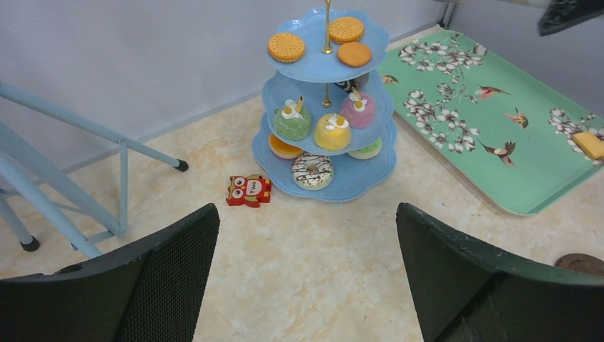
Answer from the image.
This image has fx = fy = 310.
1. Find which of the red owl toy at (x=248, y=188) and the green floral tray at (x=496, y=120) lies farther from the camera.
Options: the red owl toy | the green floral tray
the green floral tray
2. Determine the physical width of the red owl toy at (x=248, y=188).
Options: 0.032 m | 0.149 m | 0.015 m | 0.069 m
0.069 m
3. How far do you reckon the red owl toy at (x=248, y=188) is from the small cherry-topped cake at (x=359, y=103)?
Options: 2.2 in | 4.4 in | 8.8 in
8.8 in
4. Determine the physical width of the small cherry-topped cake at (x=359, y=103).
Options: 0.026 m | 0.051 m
0.051 m
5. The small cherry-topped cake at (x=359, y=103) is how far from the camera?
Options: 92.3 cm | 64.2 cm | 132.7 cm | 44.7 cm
44.7 cm
